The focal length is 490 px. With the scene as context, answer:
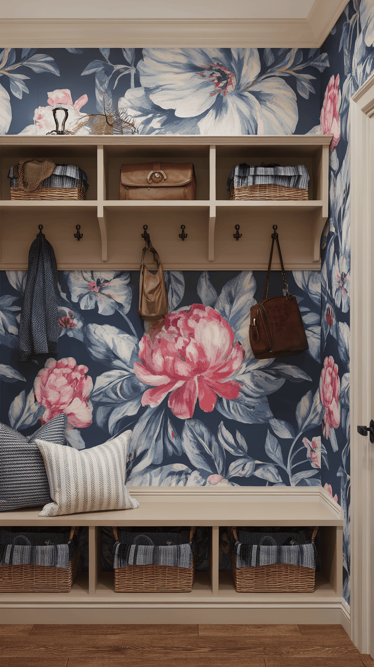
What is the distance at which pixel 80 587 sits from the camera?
2219mm

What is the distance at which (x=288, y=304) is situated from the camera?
2.35 m

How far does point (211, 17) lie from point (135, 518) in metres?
2.36

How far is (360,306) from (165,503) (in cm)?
132

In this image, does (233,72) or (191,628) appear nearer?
(191,628)

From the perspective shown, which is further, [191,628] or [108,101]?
[108,101]

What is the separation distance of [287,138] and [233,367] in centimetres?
112

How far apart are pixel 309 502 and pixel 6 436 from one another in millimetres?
1503

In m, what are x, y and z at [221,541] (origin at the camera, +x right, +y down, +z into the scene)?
(0.17, 1.03, 2.41)

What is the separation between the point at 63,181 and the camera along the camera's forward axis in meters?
2.27

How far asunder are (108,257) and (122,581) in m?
1.53

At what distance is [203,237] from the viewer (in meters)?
2.46

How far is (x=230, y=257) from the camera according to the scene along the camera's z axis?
97.3 inches

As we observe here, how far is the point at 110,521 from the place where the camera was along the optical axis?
2104 millimetres

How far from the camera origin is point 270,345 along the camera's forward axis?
2291 millimetres

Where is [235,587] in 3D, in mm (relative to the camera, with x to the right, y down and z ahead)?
(219, 1160, 2215)

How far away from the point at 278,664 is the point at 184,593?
49 cm

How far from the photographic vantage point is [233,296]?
248cm

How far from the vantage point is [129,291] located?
248 centimetres

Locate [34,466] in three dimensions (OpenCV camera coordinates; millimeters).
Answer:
(-691, 603, 2203)
